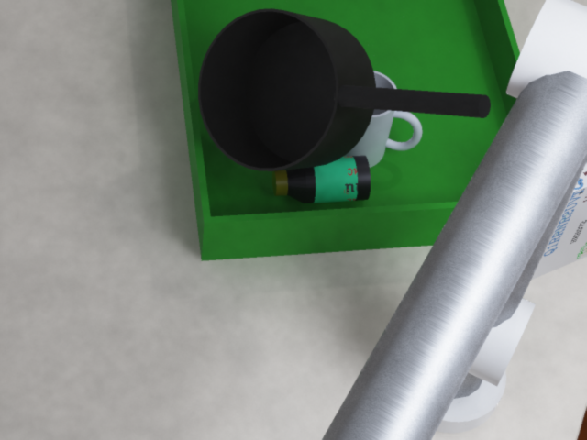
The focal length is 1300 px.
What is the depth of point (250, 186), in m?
1.49
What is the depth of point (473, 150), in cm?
155.4
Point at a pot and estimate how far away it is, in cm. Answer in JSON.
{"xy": [293, 90], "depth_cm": 145.0}
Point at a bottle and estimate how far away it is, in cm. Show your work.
Pixel: (326, 181)
Endpoints: (272, 183), (369, 177)
Size in the image = √((369 - 272)² + (183 - 177)²) = 97 px
Real size ≈ 10.9 cm
Distance = focal length · real size / size in the image = 1300 · 10.9 / 97 = 146.1 cm
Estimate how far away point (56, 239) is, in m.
1.43
